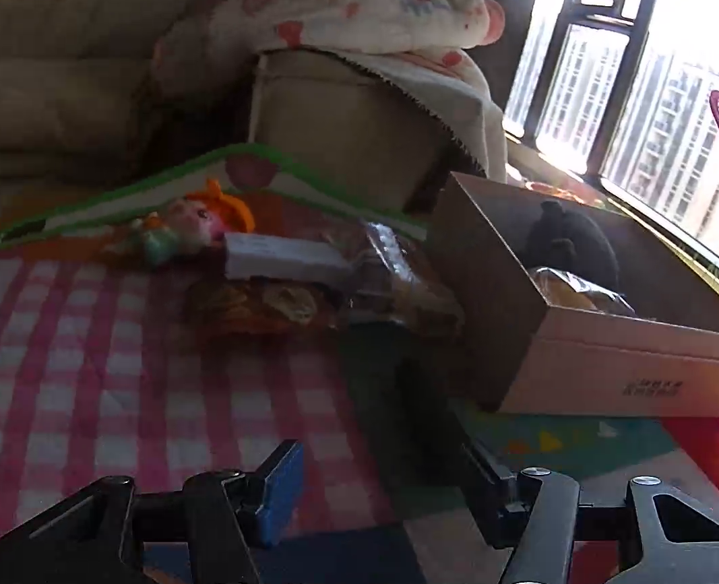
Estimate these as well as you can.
- point-to-point distance the open cardboard box at [635, 347]–the black plush toy at [570, 234]: 0.13 m.
- the floral blanket at [351, 11] observed depth: 0.46 m.
- farther from camera (the surface at [304, 133] vs the small doll at [183, 223]): The surface at [304, 133].
- the open cardboard box at [635, 347] compared to the black plush toy at [570, 234], nearer: The open cardboard box.
- viewer distance to the white box at [284, 257]: 0.29 m.
- measured distance the small doll at [183, 223] to the white box at [284, 257]: 0.07 m.
